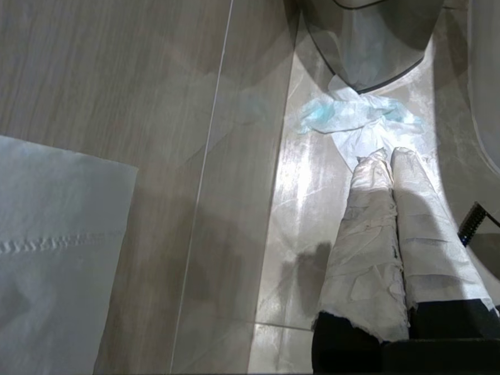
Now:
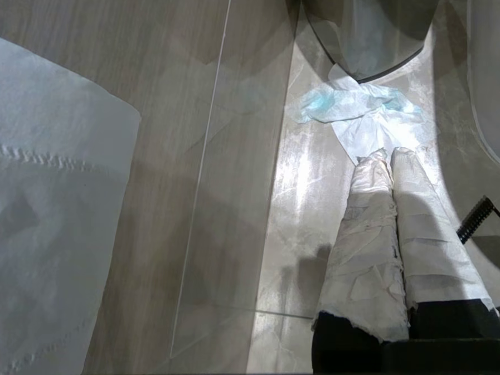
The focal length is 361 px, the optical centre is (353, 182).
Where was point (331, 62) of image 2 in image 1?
[331, 72]
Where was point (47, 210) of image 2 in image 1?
[40, 293]
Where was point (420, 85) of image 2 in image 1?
[420, 95]
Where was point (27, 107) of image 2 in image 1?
[18, 197]
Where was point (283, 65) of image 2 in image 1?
[283, 75]
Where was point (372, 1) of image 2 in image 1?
[372, 12]
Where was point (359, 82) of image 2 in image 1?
[359, 92]
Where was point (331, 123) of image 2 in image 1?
[331, 134]
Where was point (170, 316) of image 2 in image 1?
[169, 337]
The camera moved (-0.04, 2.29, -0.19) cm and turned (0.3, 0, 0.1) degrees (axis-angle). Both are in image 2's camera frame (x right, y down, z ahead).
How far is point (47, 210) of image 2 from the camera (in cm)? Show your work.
Match in image 1: (40, 293)
Lens distortion: small
Corrected for the turn = (40, 293) rotated by (-0.3, 0, -0.1) degrees = (40, 296)
Parallax in y = 296 - 210 = 86 px
Pixels from centre = 296 - 182 = 114 px
Depth = (focal length * move down - pixels from centre * move ahead) / parallax = (361 * 2.29 - 114 * (-0.19)) / 86 = (826.69 - (-21.66)) / 86 = 848.35 / 86 = 9.9 cm
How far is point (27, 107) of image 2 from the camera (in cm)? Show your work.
Match in image 1: (18, 197)
Lens distortion: small
Corrected for the turn = (18, 197) rotated by (-0.3, 0, -0.1) degrees = (18, 199)
Parallax in y = 199 - 107 = 92 px
Pixels from centre = 199 - 182 = 17 px
Depth = (focal length * move down - pixels from centre * move ahead) / parallax = (361 * 2.29 - 17 * (-0.19)) / 92 = (826.69 - (-3.23)) / 92 = 829.92 / 92 = 9.0 cm
